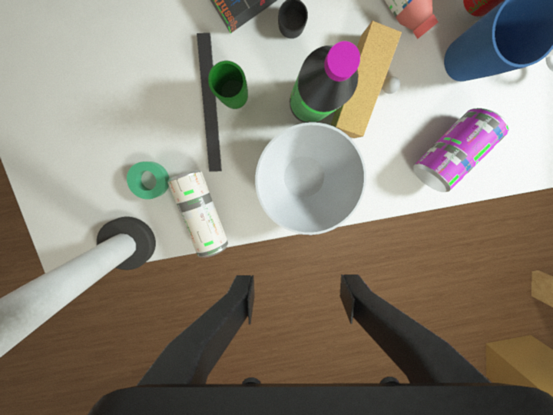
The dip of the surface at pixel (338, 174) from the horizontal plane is 47 deg.
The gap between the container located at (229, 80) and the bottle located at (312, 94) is 63 millimetres.
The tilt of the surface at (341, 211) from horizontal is 71 deg.
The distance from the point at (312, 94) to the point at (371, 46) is 160 millimetres.
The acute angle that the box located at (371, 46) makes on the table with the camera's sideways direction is 72 deg.
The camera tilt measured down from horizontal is 79 deg.
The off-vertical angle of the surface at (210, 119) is 90 deg.
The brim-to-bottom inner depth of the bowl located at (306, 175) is 69 millimetres.
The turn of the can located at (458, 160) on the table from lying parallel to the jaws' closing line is 47 deg.
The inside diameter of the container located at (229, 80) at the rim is 41 millimetres.
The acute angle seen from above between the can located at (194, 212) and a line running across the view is 72 deg.
